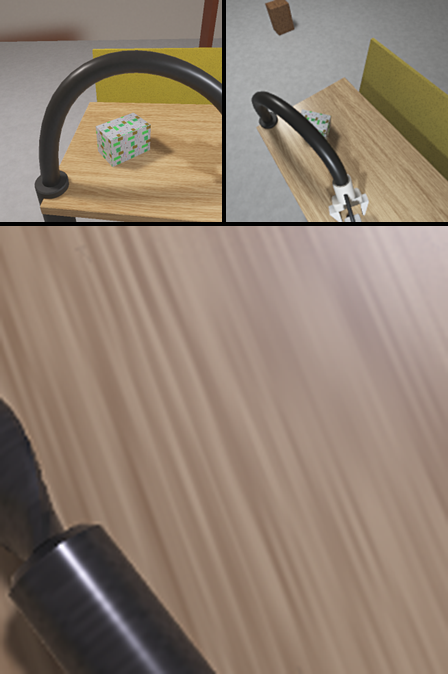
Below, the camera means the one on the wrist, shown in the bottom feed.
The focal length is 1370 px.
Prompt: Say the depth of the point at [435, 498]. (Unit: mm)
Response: The point at [435, 498] sits 148 mm from the camera.

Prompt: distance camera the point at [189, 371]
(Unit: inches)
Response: In this image, the depth of the point at [189, 371] is roughly 6.0 in.

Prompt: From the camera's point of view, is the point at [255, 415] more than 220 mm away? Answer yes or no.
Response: no

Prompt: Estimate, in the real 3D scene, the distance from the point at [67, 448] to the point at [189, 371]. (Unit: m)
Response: The segment joining the point at [67, 448] and the point at [189, 371] has a length of 0.016 m.

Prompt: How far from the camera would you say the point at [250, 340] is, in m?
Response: The estimated depth of the point at [250, 340] from the camera is 0.152 m.

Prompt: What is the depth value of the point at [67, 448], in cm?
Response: In this image, the depth of the point at [67, 448] is roughly 15.0 cm.

